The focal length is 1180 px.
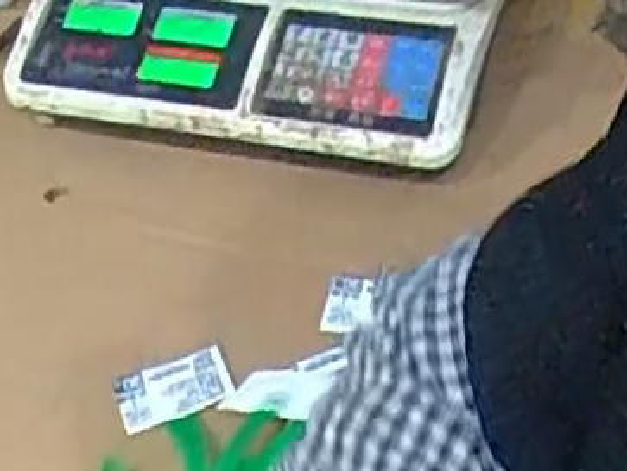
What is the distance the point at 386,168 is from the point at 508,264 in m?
0.387

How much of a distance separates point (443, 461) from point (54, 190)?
477 millimetres

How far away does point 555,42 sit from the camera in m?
0.925

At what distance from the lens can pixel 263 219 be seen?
76.5 cm

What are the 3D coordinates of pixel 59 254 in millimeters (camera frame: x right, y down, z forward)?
(-164, 12, 762)

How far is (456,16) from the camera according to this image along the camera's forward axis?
79.0 centimetres

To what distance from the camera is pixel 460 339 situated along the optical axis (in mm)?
373

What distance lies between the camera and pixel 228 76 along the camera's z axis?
0.797 meters

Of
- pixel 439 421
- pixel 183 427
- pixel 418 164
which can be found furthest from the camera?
pixel 418 164

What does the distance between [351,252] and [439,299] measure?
1.316 ft

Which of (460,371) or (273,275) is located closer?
(460,371)

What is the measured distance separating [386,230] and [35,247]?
22.9cm

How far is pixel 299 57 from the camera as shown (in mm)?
789

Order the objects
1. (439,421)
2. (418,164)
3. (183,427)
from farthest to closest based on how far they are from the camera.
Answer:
(418,164) → (183,427) → (439,421)

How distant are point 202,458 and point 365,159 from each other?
257 millimetres

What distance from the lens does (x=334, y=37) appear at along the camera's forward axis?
797 millimetres

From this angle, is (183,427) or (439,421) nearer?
(439,421)

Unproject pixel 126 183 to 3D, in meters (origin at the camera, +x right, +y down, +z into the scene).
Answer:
(-0.124, -0.034, 0.782)

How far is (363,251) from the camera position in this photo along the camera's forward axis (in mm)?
788

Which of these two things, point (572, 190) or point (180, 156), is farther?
point (180, 156)

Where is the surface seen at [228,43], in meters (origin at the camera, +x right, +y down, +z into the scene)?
(-0.058, -0.132, 0.808)

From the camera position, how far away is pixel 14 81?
809mm

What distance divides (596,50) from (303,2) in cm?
25.6
